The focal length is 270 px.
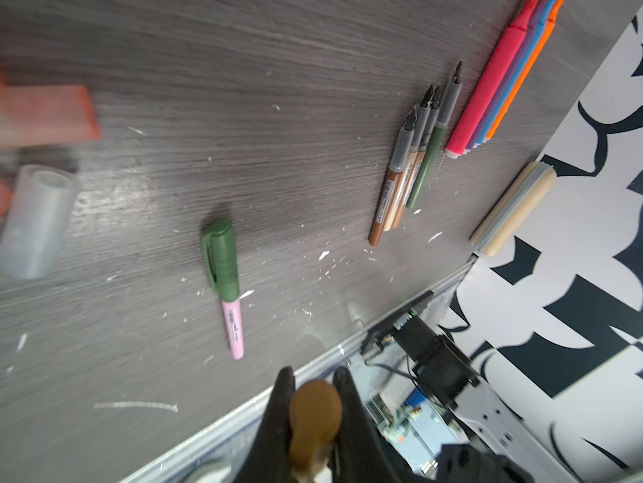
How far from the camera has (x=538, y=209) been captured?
594 millimetres

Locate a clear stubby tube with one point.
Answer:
(36, 221)

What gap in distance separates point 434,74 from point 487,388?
41.7 cm

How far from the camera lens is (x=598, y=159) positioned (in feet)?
1.679

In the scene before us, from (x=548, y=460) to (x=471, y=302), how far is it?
42.6 cm

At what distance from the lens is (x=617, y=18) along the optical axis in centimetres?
36.7

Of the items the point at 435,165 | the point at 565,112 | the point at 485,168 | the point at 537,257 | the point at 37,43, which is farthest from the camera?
the point at 537,257

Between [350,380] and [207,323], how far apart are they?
142 mm

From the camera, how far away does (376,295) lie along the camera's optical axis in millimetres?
392

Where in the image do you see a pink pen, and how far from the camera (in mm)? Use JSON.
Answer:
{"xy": [233, 330], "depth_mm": 200}

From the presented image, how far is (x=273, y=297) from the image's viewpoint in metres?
0.228

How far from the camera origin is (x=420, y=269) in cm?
45.6

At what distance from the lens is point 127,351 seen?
16.1 centimetres

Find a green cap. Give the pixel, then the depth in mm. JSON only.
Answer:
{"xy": [225, 259], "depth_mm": 151}

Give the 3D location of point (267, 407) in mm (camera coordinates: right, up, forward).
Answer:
(-15, -42, 75)

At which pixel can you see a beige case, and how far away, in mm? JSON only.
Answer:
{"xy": [512, 209], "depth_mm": 494}

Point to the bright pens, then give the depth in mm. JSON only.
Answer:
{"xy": [495, 83], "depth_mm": 228}

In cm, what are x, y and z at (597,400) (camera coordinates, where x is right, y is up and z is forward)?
(57.1, -30.9, 59.7)

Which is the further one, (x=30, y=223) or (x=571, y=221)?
(x=571, y=221)

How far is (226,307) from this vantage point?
0.180 m

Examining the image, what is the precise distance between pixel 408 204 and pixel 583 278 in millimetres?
537

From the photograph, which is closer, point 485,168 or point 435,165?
point 435,165
